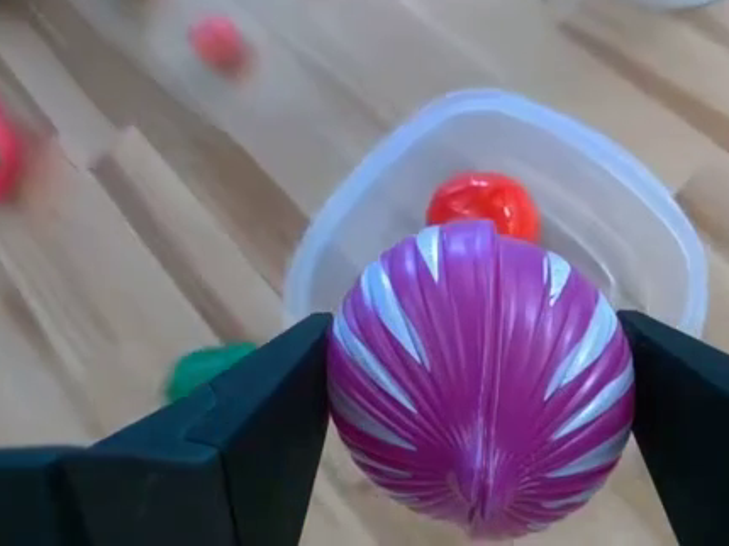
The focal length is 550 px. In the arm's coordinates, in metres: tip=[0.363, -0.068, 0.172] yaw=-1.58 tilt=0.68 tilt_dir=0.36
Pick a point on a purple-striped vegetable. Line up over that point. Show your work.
Purple-striped vegetable: at (480, 372)
Going straight down, the gripper lands at: (480, 338)
Gap right in the image ≈ 0.005 m
Gap up in the image ≈ -0.008 m
Image right, in the arm's axes = (cos(yaw), sin(yaw)) = (cos(-1.58), sin(-1.58)) = (-0.009, -1.000)
Image up, in the arm's axes = (-sin(yaw), cos(yaw)) = (1.000, -0.009)
Move = gap right * image right + gap up * image up = 0.005 * (-0.009, -1.000) + (-0.008) * (1.000, -0.009) = (-0.008, -0.005) m
New position = tip + move = (0.363, -0.068) + (-0.008, -0.005) = (0.355, -0.073) m
Distance to move = sqrt((-0.008)^2 + (-0.005)^2) = 0.009 m
Lined up already (within 0.02 m)? 0.009 < 0.02, so yes
